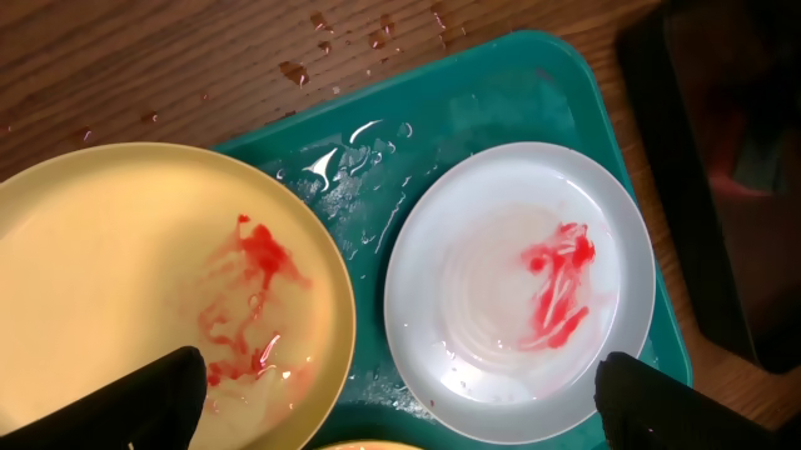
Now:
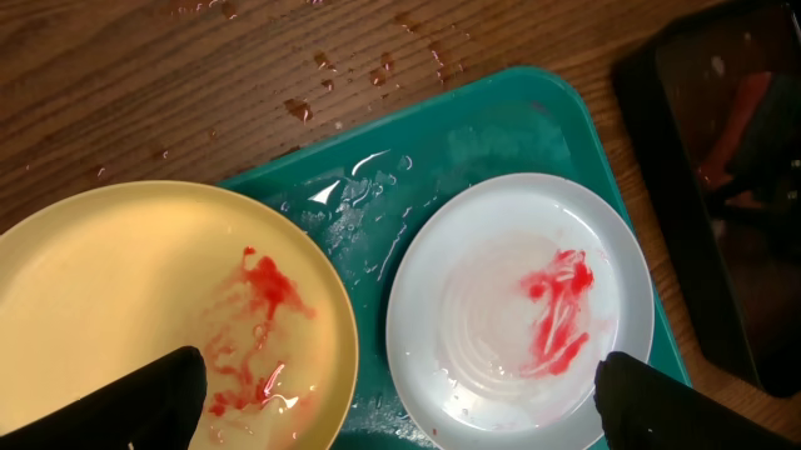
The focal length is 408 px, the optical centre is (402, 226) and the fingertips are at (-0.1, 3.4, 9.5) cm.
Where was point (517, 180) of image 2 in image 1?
[520, 150]
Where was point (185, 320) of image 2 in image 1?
[179, 289]
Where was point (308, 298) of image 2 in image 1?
[304, 268]
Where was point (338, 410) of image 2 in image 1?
[334, 383]
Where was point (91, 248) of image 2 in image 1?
[79, 212]
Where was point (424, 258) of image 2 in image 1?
[424, 229]
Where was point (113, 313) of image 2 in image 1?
[104, 281]
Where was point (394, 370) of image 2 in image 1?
[392, 342]
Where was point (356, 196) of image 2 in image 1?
[353, 165]
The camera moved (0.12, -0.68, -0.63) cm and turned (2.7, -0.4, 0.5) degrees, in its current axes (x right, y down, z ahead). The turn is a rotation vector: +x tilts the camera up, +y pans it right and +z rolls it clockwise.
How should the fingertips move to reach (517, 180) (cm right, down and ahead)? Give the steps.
In image 1: (520, 150)
Lens distortion: small, but the parallax is too slight for a reliable depth
Depth by eye ≈ 25.6 cm
Right of the camera = (x − centre x) × depth ÷ focal length = (517 − 402) × 25.6 ÷ 408 = 7.2 cm
Down from the camera = (y − centre y) × depth ÷ focal length = (180 − 226) × 25.6 ÷ 408 = -2.9 cm
Offset = (right, down, depth) − fingertips = (7.2, -2.9, 25.6) − (-0.1, 3.4, 9.5) = (7.3, -6.3, 16.1) cm
Between the fingers? no
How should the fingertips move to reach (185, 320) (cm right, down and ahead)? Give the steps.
In image 1: (179, 289)
Lens distortion: small
Corrected for the turn = (179, 289) rotated by (-2.7, 0.4, -0.5) degrees = (181, 311)
Disparity in y = 311 − 320 = -9 px, too small to triangulate
Depth by eye ≈ 21.7 cm
Right of the camera = (x − centre x) × depth ÷ focal length = (185 − 402) × 21.7 ÷ 408 = -11.5 cm
Down from the camera = (y − centre y) × depth ÷ focal length = (320 − 226) × 21.7 ÷ 408 = 5.0 cm
Offset = (right, down, depth) − fingertips = (-11.5, 5.0, 21.7) − (-0.1, 3.4, 9.5) = (-11.4, 1.6, 12.2) cm
Between the fingers? no
